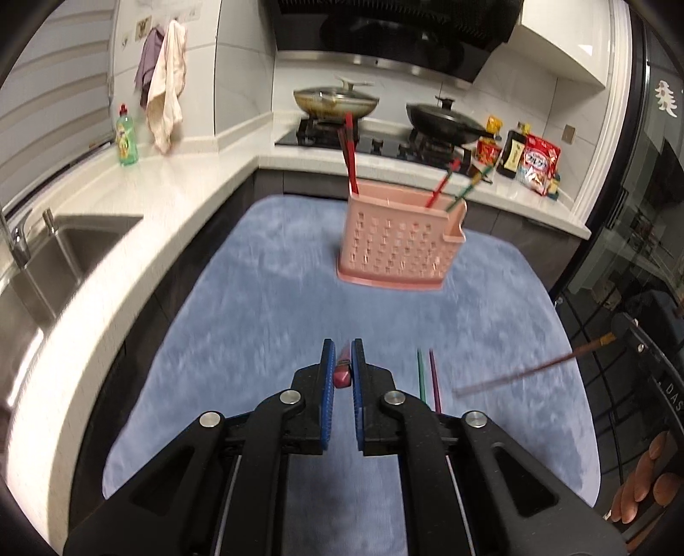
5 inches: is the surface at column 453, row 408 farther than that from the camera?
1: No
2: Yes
2
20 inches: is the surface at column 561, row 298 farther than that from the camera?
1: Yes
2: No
1
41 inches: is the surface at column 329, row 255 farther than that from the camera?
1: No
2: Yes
1
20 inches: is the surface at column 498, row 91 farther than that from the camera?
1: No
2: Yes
2
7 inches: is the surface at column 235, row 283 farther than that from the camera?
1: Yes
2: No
1
